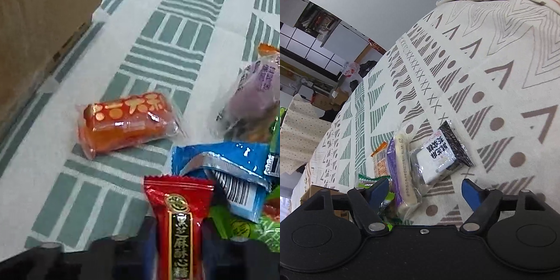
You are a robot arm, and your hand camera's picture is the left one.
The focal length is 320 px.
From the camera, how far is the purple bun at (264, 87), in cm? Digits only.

17.8

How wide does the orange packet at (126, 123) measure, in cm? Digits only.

2.9

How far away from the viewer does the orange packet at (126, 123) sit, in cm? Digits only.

17.3

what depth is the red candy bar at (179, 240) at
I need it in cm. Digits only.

12.9

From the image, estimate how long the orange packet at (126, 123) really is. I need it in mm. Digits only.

61

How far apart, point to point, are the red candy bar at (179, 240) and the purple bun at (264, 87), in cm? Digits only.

10.2

